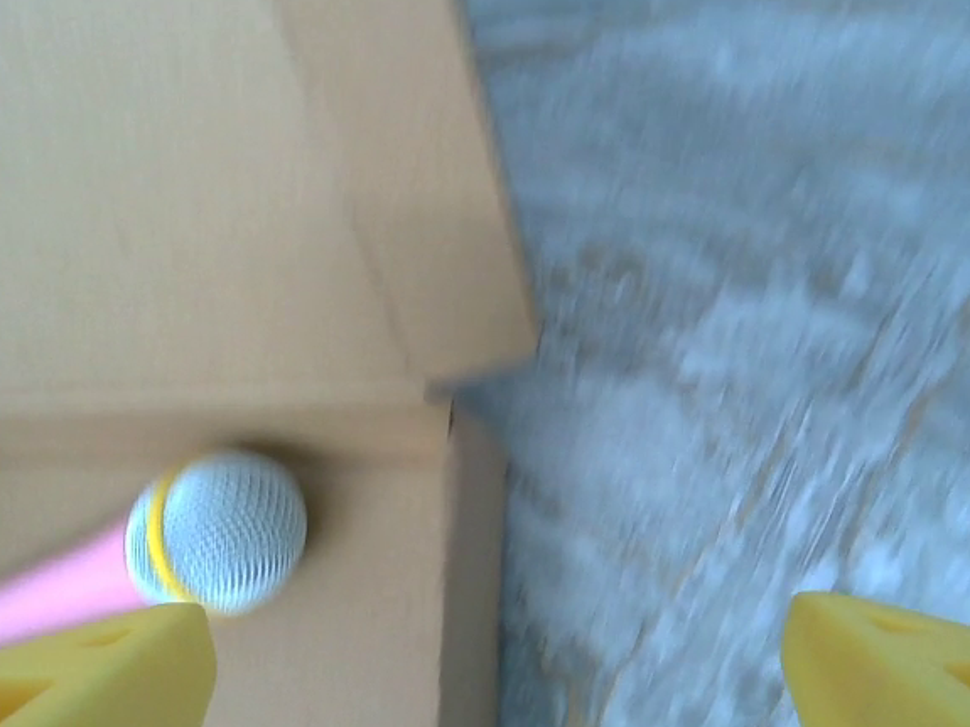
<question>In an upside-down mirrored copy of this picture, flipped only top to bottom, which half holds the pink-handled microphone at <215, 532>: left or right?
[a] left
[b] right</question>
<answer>a</answer>
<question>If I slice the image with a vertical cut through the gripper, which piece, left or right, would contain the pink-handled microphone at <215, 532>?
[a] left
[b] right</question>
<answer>a</answer>
